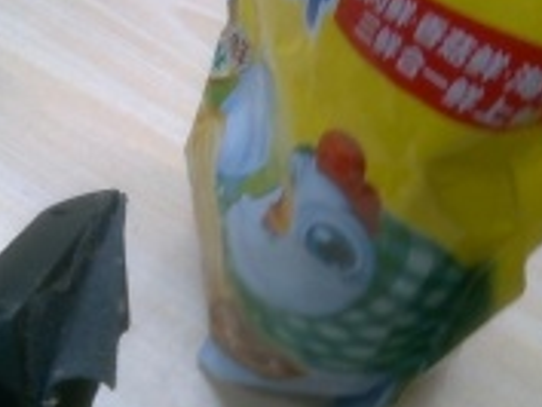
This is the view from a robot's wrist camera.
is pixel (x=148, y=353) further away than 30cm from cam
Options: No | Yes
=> No
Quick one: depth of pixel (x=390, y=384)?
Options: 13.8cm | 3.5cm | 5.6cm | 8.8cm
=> 13.8cm
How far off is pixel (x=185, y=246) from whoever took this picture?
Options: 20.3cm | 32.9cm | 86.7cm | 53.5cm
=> 20.3cm
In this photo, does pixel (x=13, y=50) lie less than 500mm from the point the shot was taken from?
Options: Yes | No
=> Yes
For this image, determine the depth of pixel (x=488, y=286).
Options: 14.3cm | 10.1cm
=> 10.1cm
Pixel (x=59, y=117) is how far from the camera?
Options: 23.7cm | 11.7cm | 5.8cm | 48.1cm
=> 23.7cm
